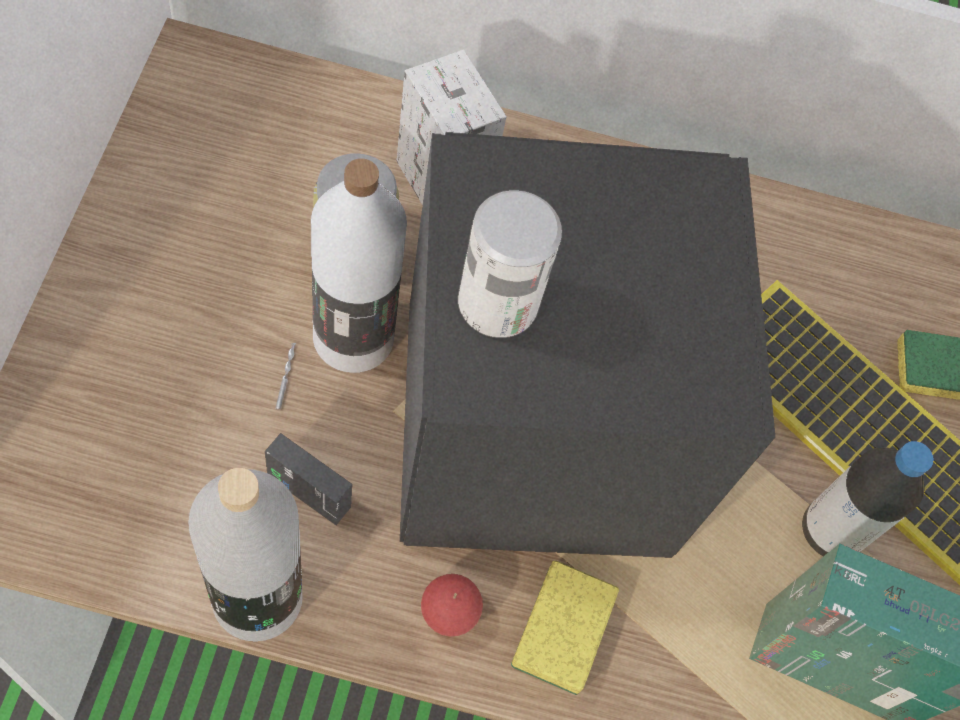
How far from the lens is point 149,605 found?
120.4 cm

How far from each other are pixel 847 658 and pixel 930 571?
8.91 inches

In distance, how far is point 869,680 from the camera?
116.3 cm

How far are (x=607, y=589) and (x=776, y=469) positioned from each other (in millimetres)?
249

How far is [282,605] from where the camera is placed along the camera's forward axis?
3.690 feet

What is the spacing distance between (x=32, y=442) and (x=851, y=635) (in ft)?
2.666

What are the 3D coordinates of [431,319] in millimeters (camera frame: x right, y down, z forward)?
(-39, -33, 1013)

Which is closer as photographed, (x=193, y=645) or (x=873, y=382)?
(x=873, y=382)

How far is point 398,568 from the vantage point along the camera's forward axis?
1248mm

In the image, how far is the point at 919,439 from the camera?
1.363m

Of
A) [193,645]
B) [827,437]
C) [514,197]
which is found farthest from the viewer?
[193,645]

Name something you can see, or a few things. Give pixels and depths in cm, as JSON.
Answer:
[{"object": "sponge", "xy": [565, 627], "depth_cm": 121.0}]

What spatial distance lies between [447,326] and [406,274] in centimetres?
39.5

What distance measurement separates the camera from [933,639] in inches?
41.78

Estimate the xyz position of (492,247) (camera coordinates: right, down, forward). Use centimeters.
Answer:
(0.9, -8.2, 90.6)

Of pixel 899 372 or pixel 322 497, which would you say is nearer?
pixel 322 497

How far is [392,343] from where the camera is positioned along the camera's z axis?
1343 mm

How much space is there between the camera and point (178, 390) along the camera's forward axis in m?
1.305
